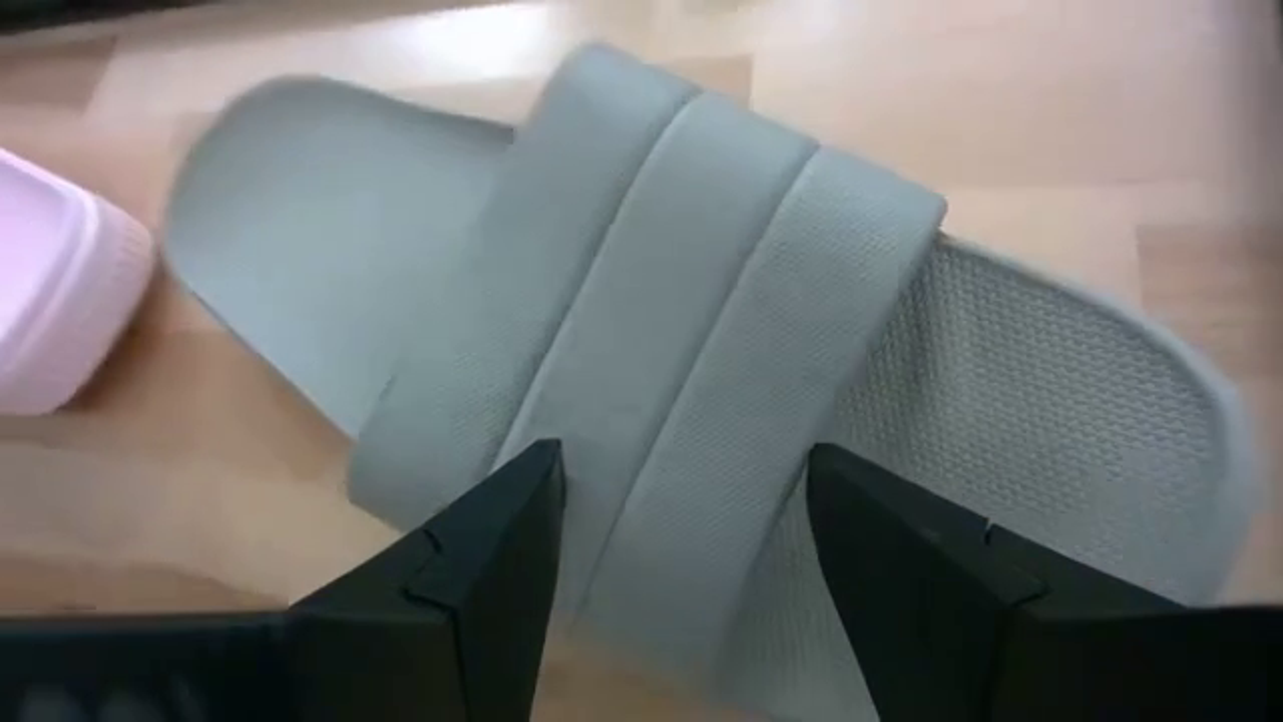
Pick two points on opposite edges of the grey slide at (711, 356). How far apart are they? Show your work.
Real span ~ 9.1 cm
Edge pixels: (585, 637), (809, 140)
Apparent span = sqrt((809 - 585)**2 + (637 - 140)**2) = 545 px
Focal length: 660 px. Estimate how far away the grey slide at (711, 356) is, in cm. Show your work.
Distance = focal length * real span / apparent span = 660 * 9.1 / 545 = 11.0 cm
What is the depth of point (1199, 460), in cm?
9.8
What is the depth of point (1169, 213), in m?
0.137
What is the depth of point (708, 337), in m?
0.106
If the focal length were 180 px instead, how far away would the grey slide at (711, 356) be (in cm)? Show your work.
Distance = focal length * real span / apparent span = 180 * 9.1 / 545 = 3.0 cm
